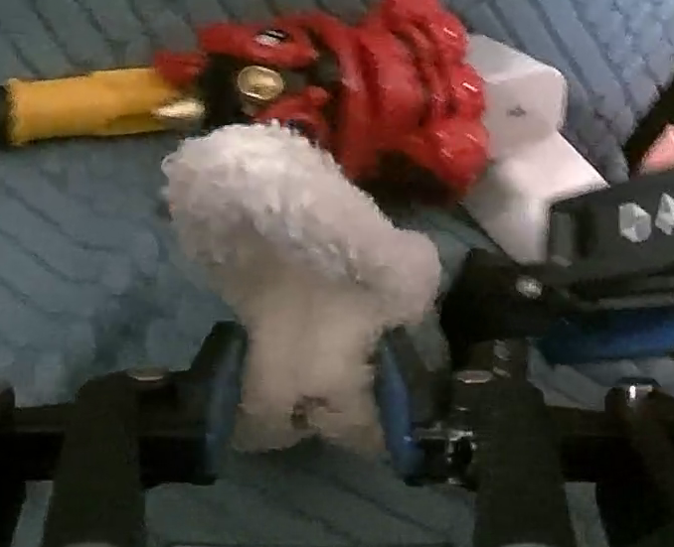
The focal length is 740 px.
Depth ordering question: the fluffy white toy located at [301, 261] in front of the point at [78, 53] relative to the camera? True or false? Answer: True
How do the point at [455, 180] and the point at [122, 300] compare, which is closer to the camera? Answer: Should be the point at [122, 300].
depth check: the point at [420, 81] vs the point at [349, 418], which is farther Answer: The farther one is the point at [420, 81].
